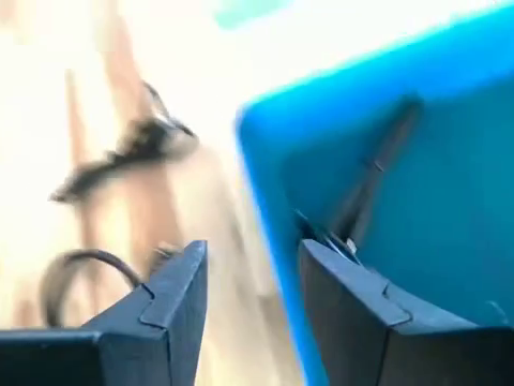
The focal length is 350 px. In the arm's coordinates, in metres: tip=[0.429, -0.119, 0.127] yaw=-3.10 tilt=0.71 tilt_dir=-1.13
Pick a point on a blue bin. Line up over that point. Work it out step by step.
Blue bin: at (475, 214)
Where the gripper would land: (290, 267)
Gap right in the image ≈ 0.104 m
Gap up in the image ≈ 0.034 m
Image right, in the arm's axes = (cos(yaw), sin(yaw)) = (cos(-3.10), sin(-3.10)) = (-0.999, -0.042)
Image up, in the arm's axes = (-sin(yaw), cos(yaw)) = (0.042, -0.999)
Move = gap right × image right + gap up × image up = 0.104 × (-0.999, -0.042) + 0.034 × (0.042, -0.999) = (-0.102, -0.038) m
Goal = tip + move = (0.429, -0.119) + (-0.102, -0.038) = (0.327, -0.157) m
Distance to move = √((-0.102)² + (-0.038)²) = 0.109 m
Already lined up (within 0.02 m)? 0.109 ≥ 0.02, so no
